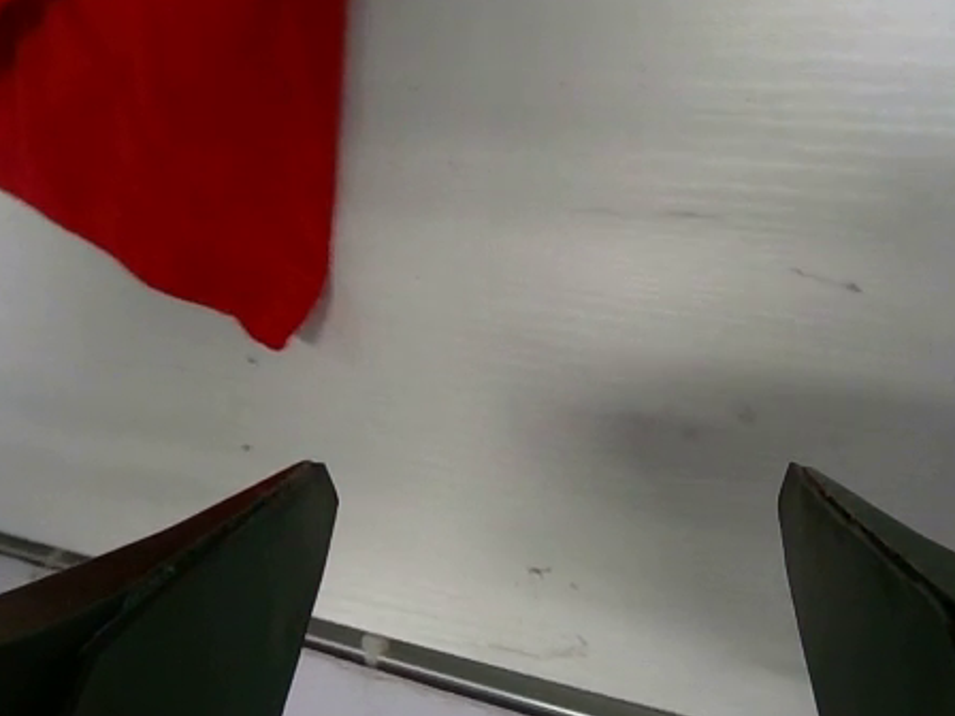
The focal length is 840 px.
Query: How much approach distance remains between the fingertips and the red cloth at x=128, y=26?
Result: 13.8 centimetres
Query: Tell me which way, left or right, the TCP should go for the red cloth.
Result: Left
